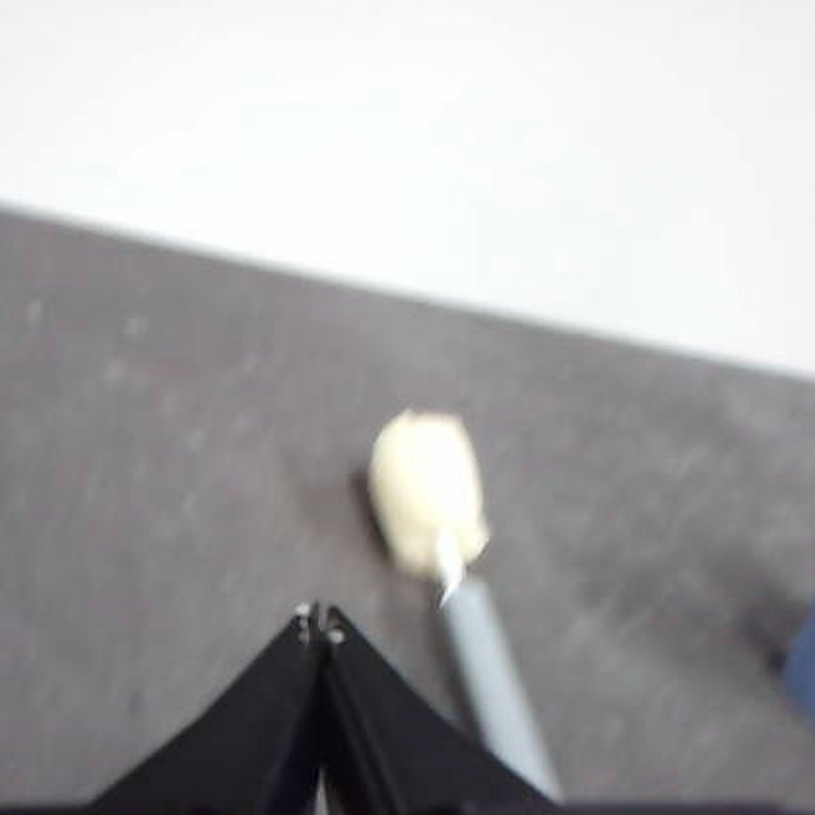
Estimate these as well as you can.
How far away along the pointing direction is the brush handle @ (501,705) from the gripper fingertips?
17.2 centimeters.
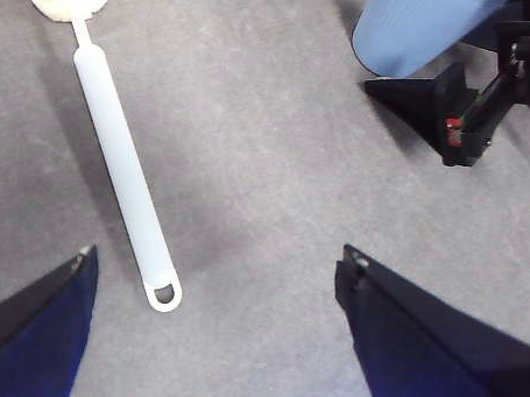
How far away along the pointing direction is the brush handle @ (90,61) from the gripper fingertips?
20.7 centimeters.
